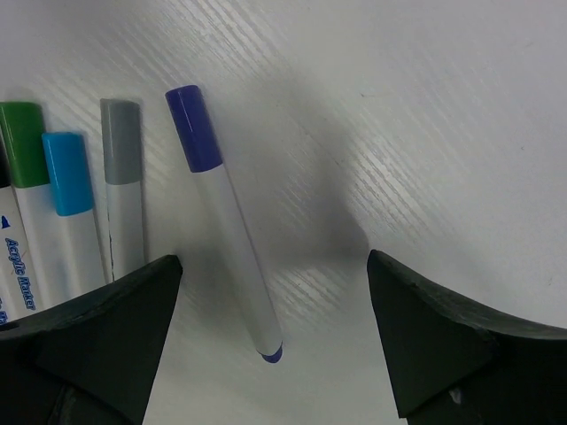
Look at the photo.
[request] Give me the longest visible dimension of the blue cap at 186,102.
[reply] My estimate is 3.1 cm.
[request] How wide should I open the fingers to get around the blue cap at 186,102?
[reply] Probably around 1.2 cm.
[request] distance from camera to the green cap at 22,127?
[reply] Around 12.4 cm.
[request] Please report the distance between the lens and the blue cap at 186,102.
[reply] Close to 12.5 cm.
